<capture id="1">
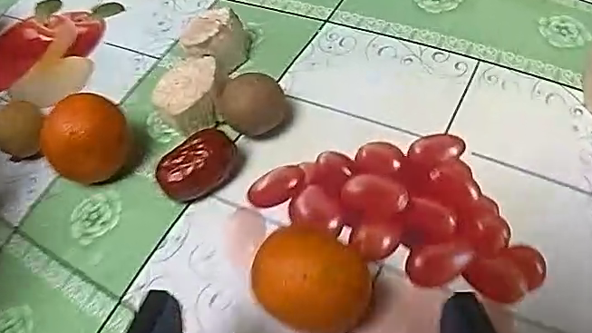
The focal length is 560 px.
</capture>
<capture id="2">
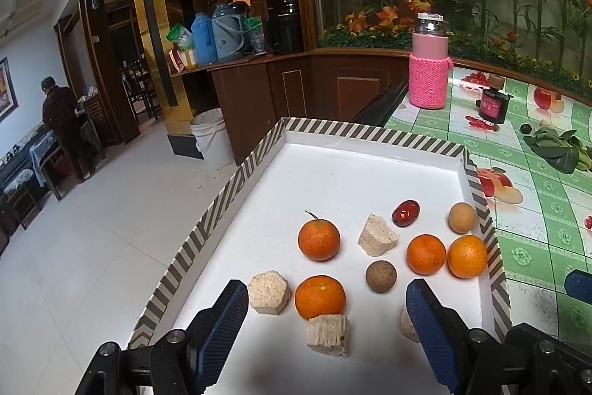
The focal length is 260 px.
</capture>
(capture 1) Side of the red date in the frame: left.
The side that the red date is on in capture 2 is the right.
